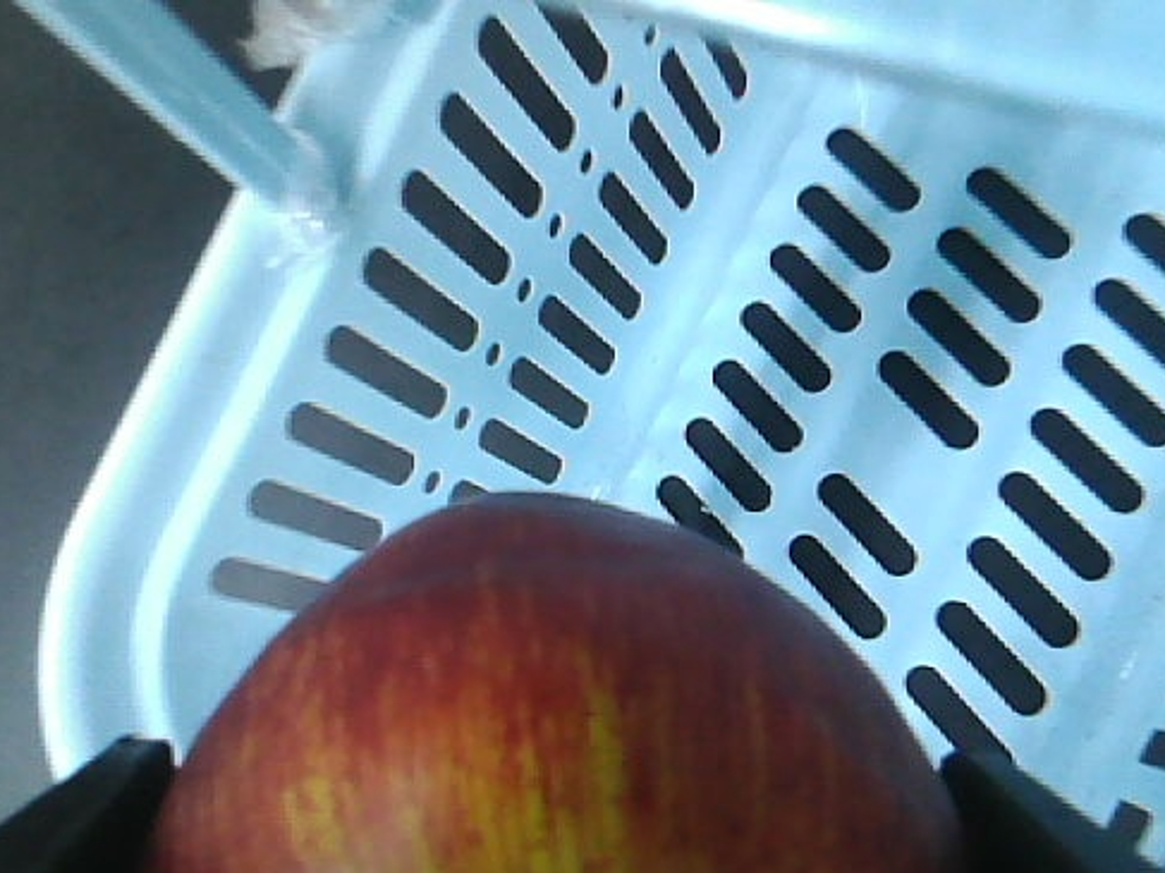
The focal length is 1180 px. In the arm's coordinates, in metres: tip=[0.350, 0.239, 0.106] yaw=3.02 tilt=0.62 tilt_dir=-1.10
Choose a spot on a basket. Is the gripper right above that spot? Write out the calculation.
Basket: at (938, 316)
Going straight down, the gripper lands at: (569, 833)
Offset right in the image ≈ 0.027 m
Offset up in the image ≈ 0.109 m
Image right, in the arm's axes = (cos(yaw), sin(yaw)) = (cos(3.02), sin(3.02)) = (-0.993, 0.121)
Image up, in the arm's axes = (-sin(yaw), cos(yaw)) = (-0.121, -0.993)
Move = offset right × image right + offset up × image up = 0.027 × (-0.993, 0.121) + 0.109 × (-0.121, -0.993) = (-0.040, -0.105) m
New position = tip + move = (0.350, 0.239) + (-0.040, -0.105) = (0.310, 0.134) m
Distance to move = √((-0.040)² + (-0.105)²) = 0.112 m
Lined up (within 0.02 m)? 0.112 ≥ 0.02, so no
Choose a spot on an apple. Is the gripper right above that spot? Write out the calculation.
Apple: at (556, 843)
Going straight down, the gripper lands at: (569, 833)
Offset right in the image ≈ 0.014 m
Offset up in the image ≈ 0.004 m
Image right, in the arm's axes = (cos(yaw), sin(yaw)) = (cos(3.02), sin(3.02)) = (-0.993, 0.121)
Image up, in the arm's axes = (-sin(yaw), cos(yaw)) = (-0.121, -0.993)
Move = offset right × image right + offset up × image up = 0.014 × (-0.993, 0.121) + 0.004 × (-0.121, -0.993) = (-0.014, -0.002) m
New position = tip + move = (0.350, 0.239) + (-0.014, -0.002) = (0.336, 0.237) m
Distance to move = √((-0.014)² + (-0.002)²) = 0.014 m
Lined up (within 0.02 m)? 0.014 < 0.02, so yes
